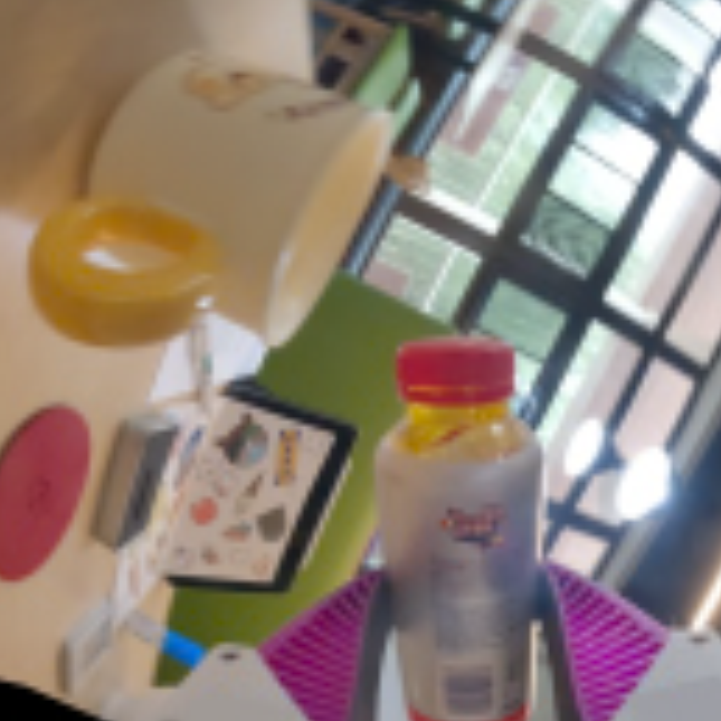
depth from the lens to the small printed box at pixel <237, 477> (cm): 51.5
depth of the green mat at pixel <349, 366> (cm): 112.8
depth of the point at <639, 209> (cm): 260.7
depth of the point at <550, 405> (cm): 286.3
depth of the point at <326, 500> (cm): 58.5
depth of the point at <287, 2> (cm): 21.3
